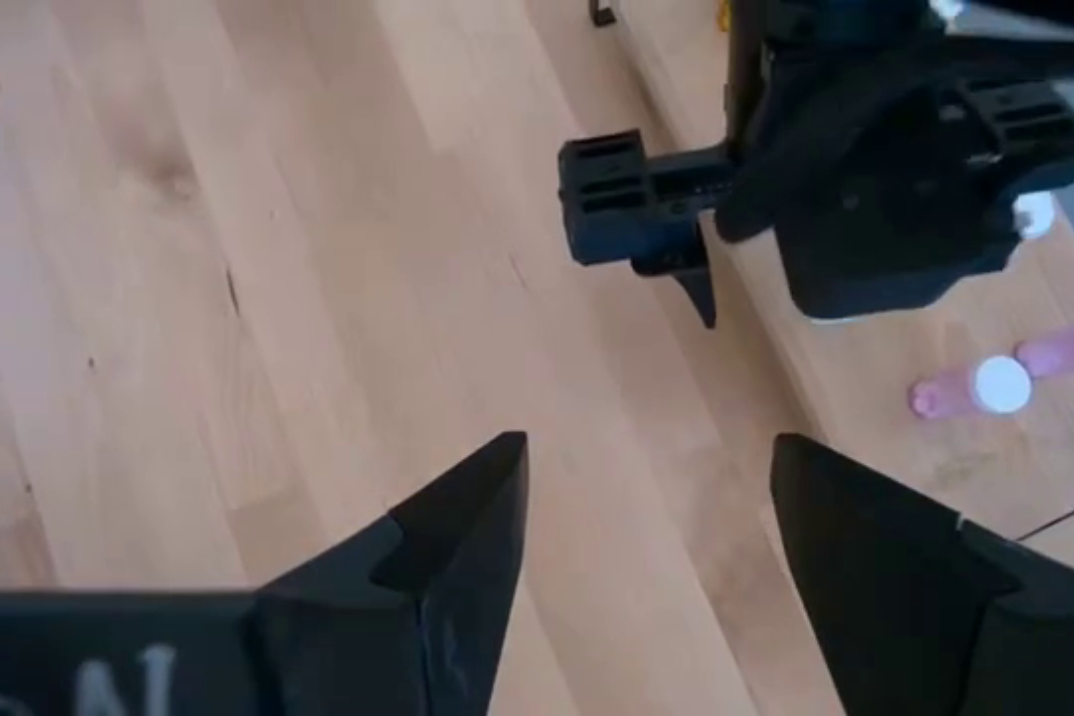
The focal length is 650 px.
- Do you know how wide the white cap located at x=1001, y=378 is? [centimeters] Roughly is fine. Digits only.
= 3
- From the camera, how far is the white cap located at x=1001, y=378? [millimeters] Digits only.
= 293
